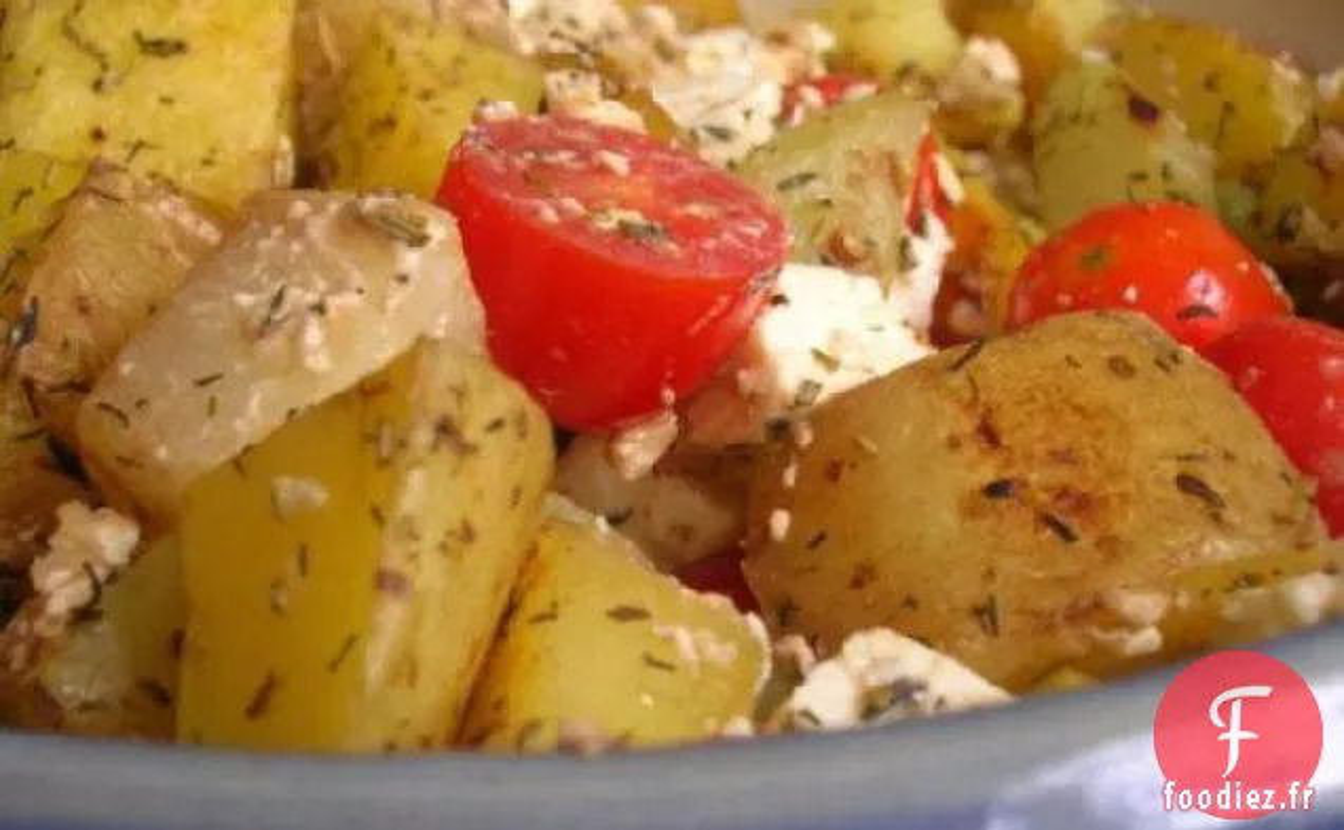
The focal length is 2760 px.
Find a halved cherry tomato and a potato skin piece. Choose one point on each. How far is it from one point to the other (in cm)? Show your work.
Halved cherry tomato: pixel (607, 260), depth ~ 21.1 cm
Potato skin piece: pixel (1021, 499), depth ~ 20.2 cm
Difference across the image ~ 3.5 cm
Depth difference = 21.1 - 20.2 = 0.9 cm
Straight-line distance = sqrt(difference across the image**2 + depth difference**2) = sqrt(3.5**2 + 0.9**2) = 3.6 cm
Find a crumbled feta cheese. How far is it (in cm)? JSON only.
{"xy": [806, 353], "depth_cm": 22.5}
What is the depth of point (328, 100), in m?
0.260
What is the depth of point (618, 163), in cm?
22.5
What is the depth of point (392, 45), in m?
0.251
